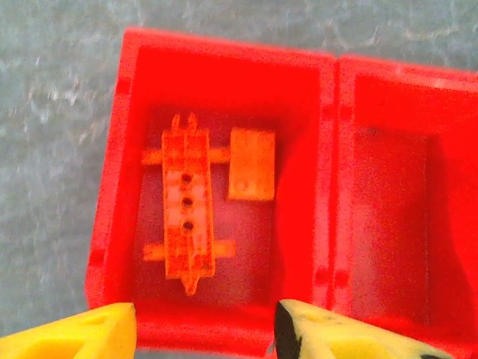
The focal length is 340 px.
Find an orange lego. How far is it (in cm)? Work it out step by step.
Pixel: (251, 146)
Edges: (251, 199), (253, 130)
Size in the image = sqrt((253 - 251)^2 + (199 - 130)^2) = 69 px
Actual size: about 4.9 cm
Depth = focal length * actual size / size in the image = 340 * 4.9 / 69 = 24.1 cm
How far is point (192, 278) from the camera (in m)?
0.219
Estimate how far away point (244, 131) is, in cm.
24.3
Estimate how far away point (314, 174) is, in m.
0.185
